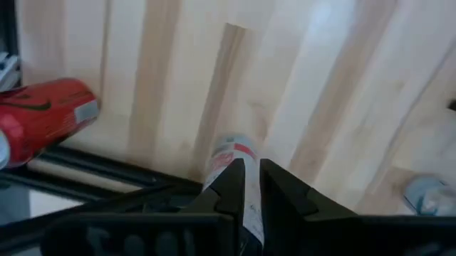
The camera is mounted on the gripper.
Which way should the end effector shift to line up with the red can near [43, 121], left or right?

Left

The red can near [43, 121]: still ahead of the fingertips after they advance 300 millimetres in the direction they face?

No

